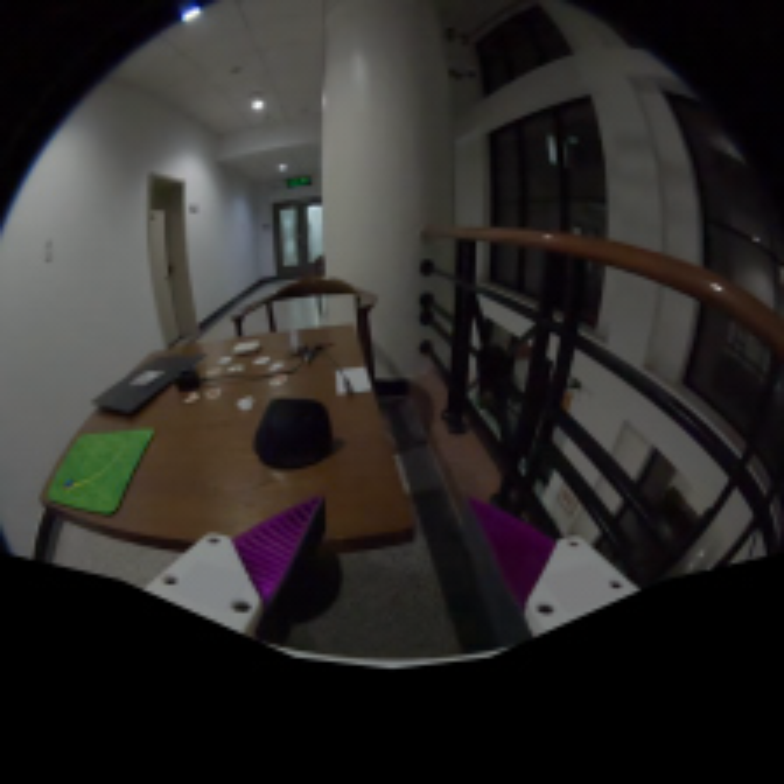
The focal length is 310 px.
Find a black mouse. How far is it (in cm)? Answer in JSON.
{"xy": [292, 432], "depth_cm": 35.8}
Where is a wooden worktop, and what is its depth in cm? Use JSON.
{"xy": [194, 484], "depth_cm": 32.3}
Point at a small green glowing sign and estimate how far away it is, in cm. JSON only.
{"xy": [299, 180], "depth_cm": 526.7}
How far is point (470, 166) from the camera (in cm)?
488.5
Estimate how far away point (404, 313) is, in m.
1.68
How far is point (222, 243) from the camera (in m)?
3.92
